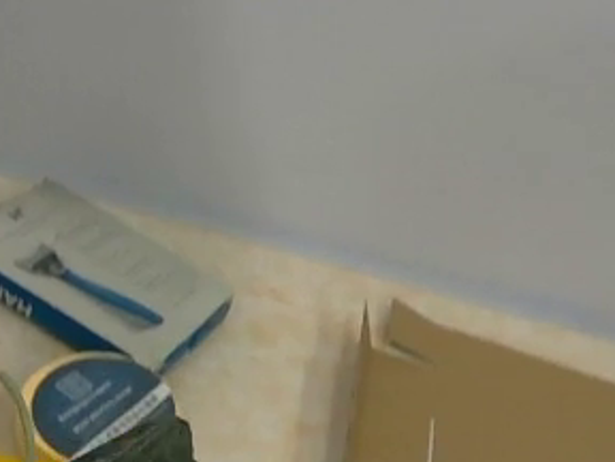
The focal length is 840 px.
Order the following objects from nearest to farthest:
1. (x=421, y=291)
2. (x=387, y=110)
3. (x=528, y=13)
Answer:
1. (x=528, y=13)
2. (x=387, y=110)
3. (x=421, y=291)

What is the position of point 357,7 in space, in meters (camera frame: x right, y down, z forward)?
(0.042, -0.176, 0.686)

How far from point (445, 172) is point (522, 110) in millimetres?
92

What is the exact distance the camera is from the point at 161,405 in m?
0.605

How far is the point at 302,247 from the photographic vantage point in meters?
0.843

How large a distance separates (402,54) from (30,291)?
0.349 metres

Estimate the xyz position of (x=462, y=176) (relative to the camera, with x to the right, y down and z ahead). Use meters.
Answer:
(0.146, -0.050, 0.781)

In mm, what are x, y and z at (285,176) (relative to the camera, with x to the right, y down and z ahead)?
(-18, -49, 795)

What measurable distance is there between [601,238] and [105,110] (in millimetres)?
481

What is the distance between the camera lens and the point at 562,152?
75.6 centimetres

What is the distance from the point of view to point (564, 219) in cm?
80.5

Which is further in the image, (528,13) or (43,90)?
(43,90)

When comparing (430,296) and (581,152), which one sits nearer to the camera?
(581,152)

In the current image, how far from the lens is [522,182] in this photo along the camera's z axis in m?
0.780

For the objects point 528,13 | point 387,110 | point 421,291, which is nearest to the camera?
point 528,13

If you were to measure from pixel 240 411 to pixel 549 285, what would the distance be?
37.3 cm

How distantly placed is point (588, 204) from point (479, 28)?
0.216 metres

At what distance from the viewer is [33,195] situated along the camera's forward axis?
73.6 centimetres

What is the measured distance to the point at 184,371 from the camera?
0.686 metres

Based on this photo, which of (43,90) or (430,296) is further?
(430,296)

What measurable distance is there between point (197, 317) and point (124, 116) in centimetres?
19.7

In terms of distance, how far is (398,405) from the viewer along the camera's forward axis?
723 millimetres

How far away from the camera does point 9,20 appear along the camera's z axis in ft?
2.350
